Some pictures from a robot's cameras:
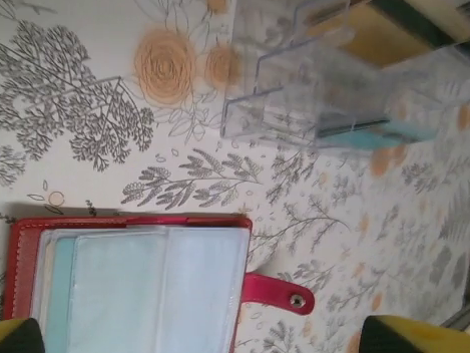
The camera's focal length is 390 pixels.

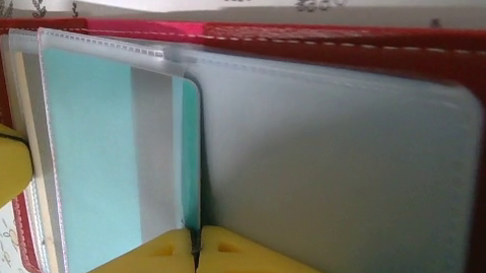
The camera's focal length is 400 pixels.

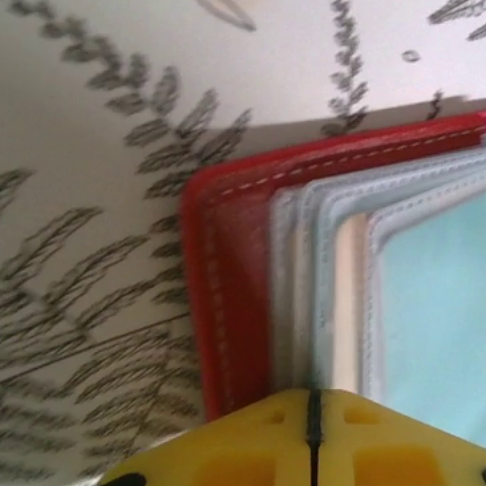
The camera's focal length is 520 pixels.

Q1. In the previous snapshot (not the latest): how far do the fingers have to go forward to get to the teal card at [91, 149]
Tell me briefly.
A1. About 2.5 centimeters, forward only.

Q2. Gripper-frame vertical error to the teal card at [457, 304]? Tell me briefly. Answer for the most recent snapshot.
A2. 1.1 centimeters up relative to the gripper axis.

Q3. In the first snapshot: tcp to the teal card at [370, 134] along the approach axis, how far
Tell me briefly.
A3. Close to 21.0 centimeters.

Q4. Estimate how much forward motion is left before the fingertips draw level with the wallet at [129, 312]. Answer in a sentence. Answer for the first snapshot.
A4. I'd say 9.1 centimeters.

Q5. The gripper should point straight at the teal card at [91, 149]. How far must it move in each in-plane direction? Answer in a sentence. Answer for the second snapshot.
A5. 2.9 centimeters left and 1.2 centimeters up should do it.

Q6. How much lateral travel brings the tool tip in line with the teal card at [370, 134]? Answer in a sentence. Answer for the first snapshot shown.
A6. It's 12.9 centimeters right.

